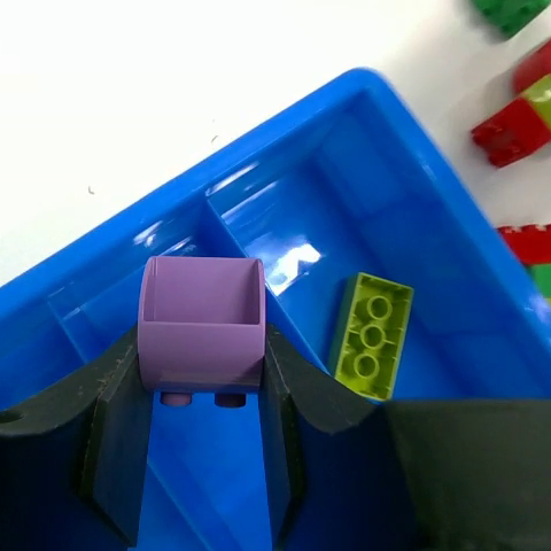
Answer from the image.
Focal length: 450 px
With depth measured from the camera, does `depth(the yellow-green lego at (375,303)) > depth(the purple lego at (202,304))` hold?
yes
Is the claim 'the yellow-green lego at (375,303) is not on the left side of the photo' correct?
yes
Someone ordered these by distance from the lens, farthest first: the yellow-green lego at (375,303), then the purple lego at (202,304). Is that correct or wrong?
correct
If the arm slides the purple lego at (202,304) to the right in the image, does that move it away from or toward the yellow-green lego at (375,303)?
toward
